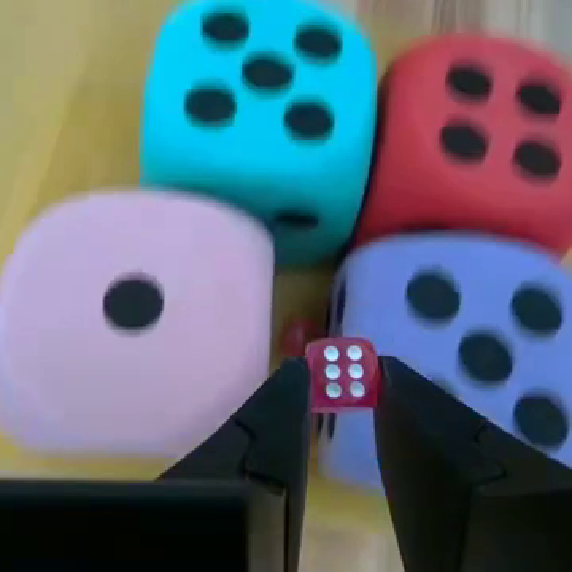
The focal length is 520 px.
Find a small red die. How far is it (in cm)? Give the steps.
Location: (343, 363)
Edges: (340, 337), (347, 406)
Span in the image = √((347 − 340)² + (406 − 337)²) = 69 px
Real span ≈ 1.3 cm
Distance from the camera = focal length × real span ÷ span in the image = 520 × 1.3 ÷ 69 = 9.8 cm
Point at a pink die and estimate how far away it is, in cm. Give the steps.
Location: (131, 324)
Edges: (125, 453), (135, 193)
Span in the image = √((135 − 125)² + (453 − 193)²) = 260 px
Real span ≈ 7.6 cm
Distance from the camera = focal length × real span ÷ span in the image = 520 × 7.6 ÷ 260 = 15.2 cm
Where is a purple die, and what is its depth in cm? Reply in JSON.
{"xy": [467, 304], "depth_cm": 15.5}
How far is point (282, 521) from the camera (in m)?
0.06
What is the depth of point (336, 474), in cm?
16.4
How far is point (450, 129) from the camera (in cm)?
17.4
